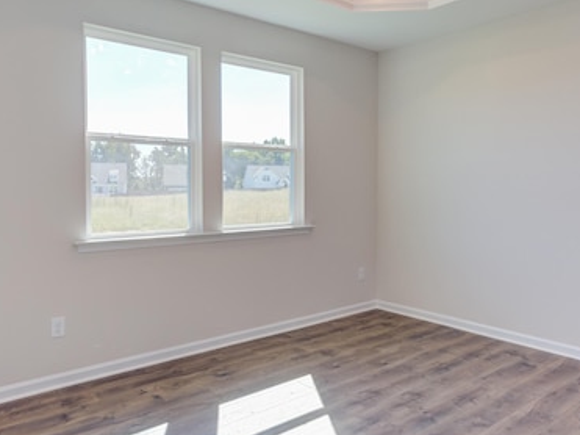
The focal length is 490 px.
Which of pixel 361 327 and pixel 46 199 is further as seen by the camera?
pixel 361 327

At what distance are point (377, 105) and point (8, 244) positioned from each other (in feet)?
11.1

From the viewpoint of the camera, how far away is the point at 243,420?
8.52 feet

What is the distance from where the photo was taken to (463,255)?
4151 mm

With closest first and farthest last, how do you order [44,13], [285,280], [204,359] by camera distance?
[44,13], [204,359], [285,280]

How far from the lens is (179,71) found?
11.5 ft

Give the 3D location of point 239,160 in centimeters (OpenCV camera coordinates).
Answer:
(-39, -46, 389)

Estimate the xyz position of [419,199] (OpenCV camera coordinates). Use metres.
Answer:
(1.20, -0.17, 4.48)

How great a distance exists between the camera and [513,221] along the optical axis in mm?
3803

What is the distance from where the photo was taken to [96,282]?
3.16 metres

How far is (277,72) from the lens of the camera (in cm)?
410

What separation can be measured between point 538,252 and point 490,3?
1866 millimetres

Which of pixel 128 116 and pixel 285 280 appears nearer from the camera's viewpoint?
pixel 128 116

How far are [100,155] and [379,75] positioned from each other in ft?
9.16

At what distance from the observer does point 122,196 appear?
329cm

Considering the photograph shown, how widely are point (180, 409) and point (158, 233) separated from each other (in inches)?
48.2

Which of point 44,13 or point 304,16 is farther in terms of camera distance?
point 304,16

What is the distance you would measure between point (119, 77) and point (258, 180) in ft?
4.36

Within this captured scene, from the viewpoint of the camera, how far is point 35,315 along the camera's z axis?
116 inches

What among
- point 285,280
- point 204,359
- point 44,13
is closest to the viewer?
point 44,13

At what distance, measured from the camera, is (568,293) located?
3502 millimetres

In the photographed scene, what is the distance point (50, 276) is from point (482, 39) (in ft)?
11.9

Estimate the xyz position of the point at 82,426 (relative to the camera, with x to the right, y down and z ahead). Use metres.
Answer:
(-1.06, 1.07, 2.56)
